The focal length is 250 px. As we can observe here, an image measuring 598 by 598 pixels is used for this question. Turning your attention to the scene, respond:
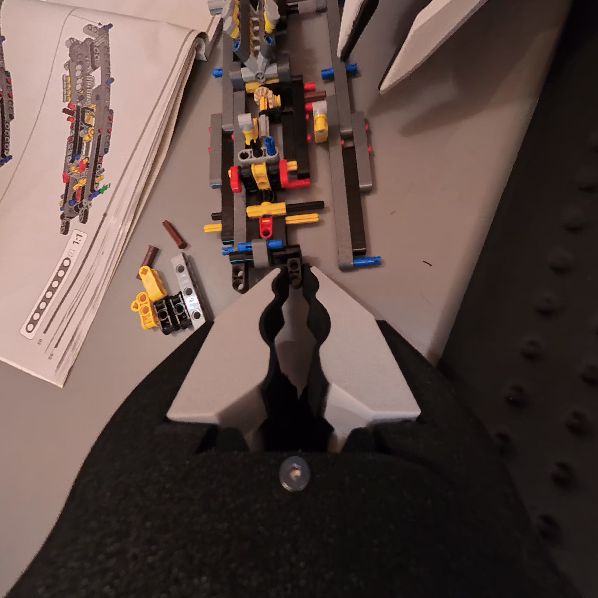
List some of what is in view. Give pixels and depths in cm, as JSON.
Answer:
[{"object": "light grey beam", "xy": [189, 291], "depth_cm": 15.6}, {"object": "dark pegged mat", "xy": [533, 291], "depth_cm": 11.5}, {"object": "small black connector", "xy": [293, 270], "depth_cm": 14.0}]

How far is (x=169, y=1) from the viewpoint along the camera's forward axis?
0.669 ft

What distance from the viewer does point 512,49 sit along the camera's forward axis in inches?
6.30

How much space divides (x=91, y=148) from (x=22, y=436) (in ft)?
0.654

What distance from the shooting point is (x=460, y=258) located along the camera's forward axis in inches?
5.59

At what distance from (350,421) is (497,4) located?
0.277 metres

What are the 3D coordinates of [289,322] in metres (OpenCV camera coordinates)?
(-0.005, 0.014, 0.149)

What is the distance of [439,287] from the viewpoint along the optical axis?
0.462 ft

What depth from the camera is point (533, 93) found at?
0.503 feet

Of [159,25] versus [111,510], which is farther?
[159,25]

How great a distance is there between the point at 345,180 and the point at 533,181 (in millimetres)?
96

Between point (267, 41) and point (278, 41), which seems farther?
point (278, 41)

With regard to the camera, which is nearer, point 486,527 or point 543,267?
point 486,527

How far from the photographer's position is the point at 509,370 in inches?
4.35

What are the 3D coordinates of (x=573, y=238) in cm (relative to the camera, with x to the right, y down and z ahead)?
(12.8, -2.8, 11.7)

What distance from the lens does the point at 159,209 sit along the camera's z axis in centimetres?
17.5

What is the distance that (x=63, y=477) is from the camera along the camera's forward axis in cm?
15.0

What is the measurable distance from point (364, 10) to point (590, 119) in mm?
125
